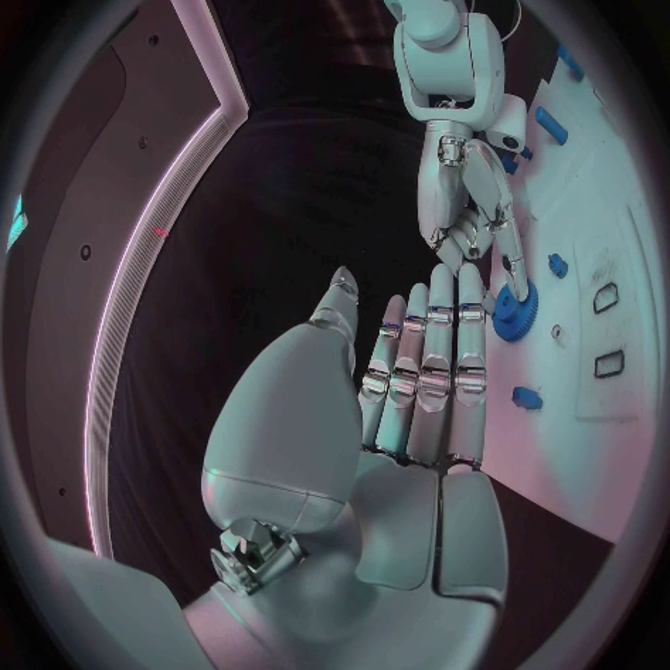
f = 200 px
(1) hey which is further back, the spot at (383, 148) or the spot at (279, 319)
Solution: the spot at (383, 148)
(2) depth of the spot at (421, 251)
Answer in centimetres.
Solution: ~59.2 cm
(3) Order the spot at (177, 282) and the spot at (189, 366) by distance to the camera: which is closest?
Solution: the spot at (189, 366)
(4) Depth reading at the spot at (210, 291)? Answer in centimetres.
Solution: ~70.4 cm
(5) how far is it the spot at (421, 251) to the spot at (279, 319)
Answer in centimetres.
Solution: ~51.4 cm
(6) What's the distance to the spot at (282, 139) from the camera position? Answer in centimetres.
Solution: ~86.8 cm
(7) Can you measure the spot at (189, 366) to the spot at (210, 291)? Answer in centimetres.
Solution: ~26.7 cm
